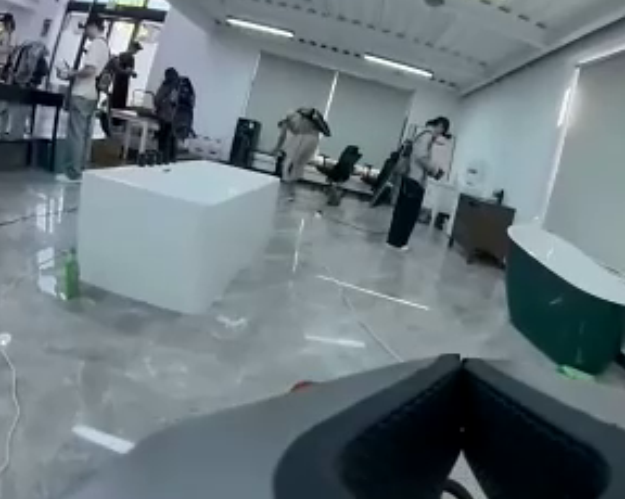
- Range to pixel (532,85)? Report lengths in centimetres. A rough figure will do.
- Somewhere near 314 centimetres.
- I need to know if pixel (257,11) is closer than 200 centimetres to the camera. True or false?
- false
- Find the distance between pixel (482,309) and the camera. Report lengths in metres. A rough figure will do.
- 2.28 metres or so.
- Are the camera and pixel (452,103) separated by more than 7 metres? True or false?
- false
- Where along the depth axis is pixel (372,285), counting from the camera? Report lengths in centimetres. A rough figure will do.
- I'd estimate 252 centimetres.
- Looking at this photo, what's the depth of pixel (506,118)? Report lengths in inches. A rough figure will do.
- Maybe 149 inches.
